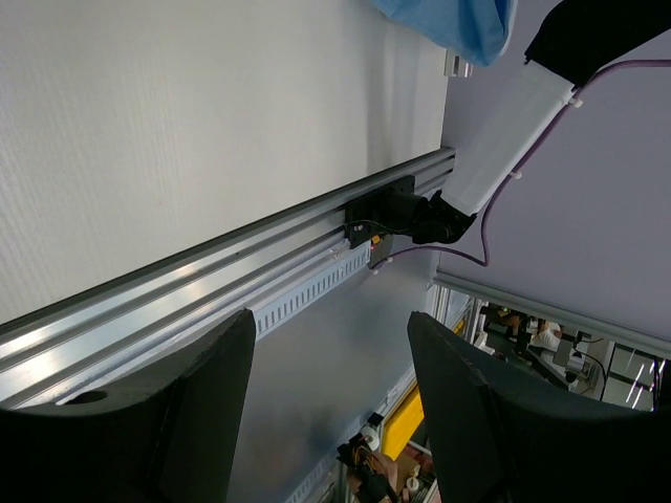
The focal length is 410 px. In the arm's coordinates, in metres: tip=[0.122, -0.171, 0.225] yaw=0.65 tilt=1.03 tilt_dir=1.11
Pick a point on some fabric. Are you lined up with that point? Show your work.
Fabric: pixel (469, 26)
Going straight down, the gripper lands at: (53, 196)
Offset right in the picture ≈ 0.377 m
Offset up in the picture ≈ 0.105 m
Picture right, in the arm's axes = (cos(yaw), sin(yaw)) = (cos(0.65), sin(0.65)) = (0.796, 0.605)
Picture up, in the arm's axes = (-sin(yaw), cos(yaw)) = (-0.605, 0.796)
Move = offset right · picture right + offset up · picture up = 0.377 · (0.796, 0.605) + 0.105 · (-0.605, 0.796) = (0.237, 0.312) m
New position = tip + move = (0.122, -0.171) + (0.237, 0.312) = (0.359, 0.141) m
Distance to move = √(0.237² + 0.312²) = 0.392 m
Lined up (within 0.02 m)? 0.392 ≥ 0.02, so no
